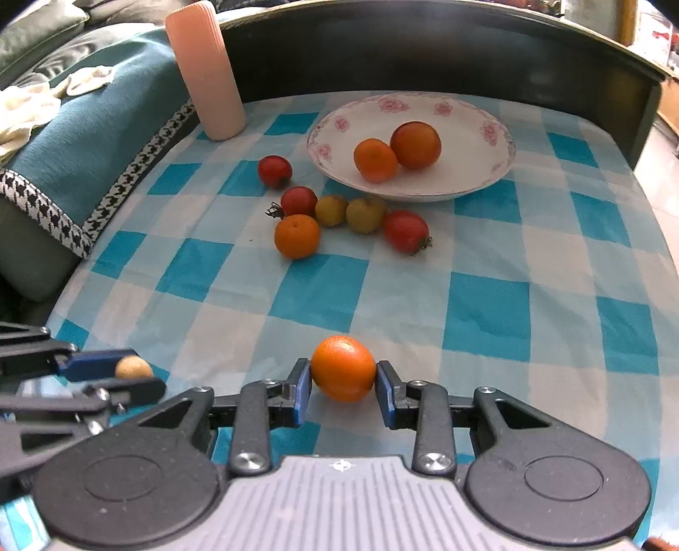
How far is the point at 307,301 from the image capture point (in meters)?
0.21

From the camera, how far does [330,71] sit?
1.137ft

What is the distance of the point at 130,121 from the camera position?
27.8 centimetres

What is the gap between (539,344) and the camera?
164mm

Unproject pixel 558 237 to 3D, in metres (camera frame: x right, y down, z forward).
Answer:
(0.170, -0.045, 0.202)

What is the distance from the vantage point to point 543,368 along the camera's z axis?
15.6 cm

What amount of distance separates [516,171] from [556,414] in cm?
21.8

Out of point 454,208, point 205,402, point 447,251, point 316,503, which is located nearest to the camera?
point 316,503

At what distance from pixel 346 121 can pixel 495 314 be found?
23.7 centimetres

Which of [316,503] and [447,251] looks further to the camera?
[447,251]

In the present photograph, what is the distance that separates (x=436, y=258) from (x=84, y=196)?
1.174 feet

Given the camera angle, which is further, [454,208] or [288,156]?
[288,156]

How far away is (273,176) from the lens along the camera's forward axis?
26.3 centimetres

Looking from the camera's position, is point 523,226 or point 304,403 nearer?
point 304,403

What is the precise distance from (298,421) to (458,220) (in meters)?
0.19

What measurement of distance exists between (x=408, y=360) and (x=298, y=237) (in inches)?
4.24

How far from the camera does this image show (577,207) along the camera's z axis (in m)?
0.21

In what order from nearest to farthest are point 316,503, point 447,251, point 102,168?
point 316,503
point 447,251
point 102,168

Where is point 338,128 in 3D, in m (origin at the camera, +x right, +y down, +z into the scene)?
(-0.003, -0.166, 0.285)

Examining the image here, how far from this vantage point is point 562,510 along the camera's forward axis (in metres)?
0.04

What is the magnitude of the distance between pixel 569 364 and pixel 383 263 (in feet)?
0.47

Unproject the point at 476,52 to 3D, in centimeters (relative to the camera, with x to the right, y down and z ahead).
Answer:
(16.0, -28.7, 26.6)

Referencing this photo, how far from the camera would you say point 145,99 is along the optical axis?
0.29 meters
